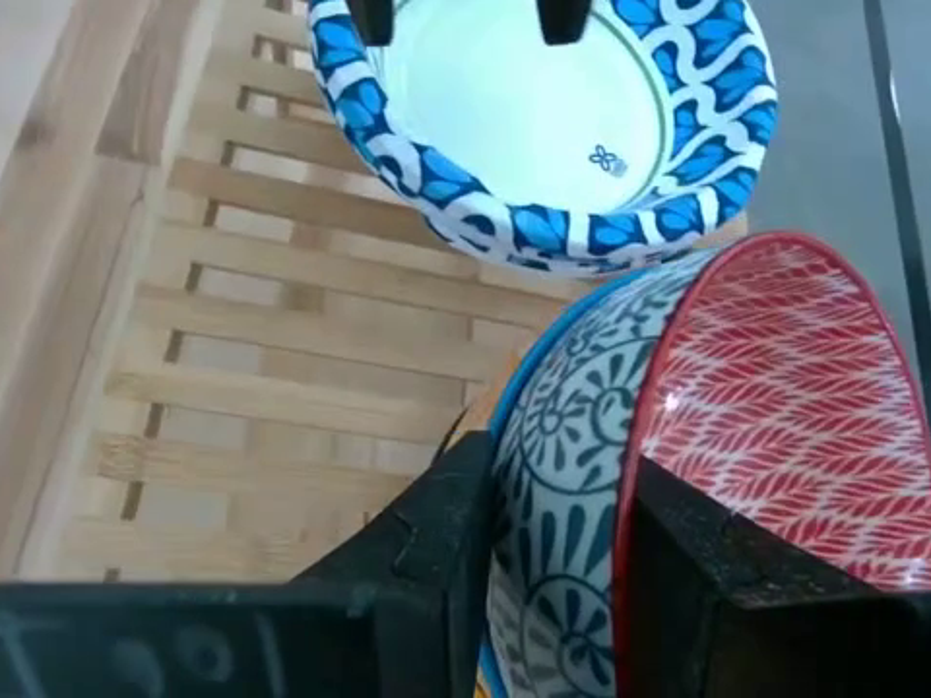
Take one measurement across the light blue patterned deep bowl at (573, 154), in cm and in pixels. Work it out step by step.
True size ≈ 15.8 cm
Opposite edges: (346, 137), (769, 137)
Size in the image = 769 − 346 = 423 px
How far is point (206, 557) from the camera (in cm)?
20.7
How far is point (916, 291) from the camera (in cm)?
166.7
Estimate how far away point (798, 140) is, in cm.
170.2
